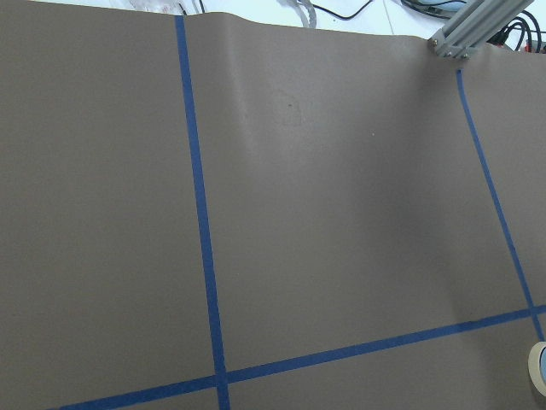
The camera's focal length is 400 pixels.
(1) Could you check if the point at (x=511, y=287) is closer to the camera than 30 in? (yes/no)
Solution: Yes.
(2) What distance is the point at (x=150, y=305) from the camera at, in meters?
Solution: 0.362 m.
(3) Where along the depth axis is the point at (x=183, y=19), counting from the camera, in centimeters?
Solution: 46.5 cm.
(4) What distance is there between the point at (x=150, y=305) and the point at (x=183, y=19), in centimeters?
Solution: 32.7 cm.
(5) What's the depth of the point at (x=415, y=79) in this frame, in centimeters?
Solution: 55.6 cm.
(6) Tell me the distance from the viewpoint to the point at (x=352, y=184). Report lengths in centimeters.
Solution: 47.1 cm.
